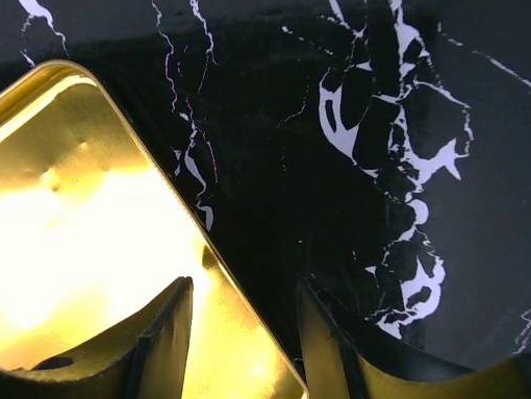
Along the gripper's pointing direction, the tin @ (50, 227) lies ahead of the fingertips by 1.0 inches.
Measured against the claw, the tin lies left.
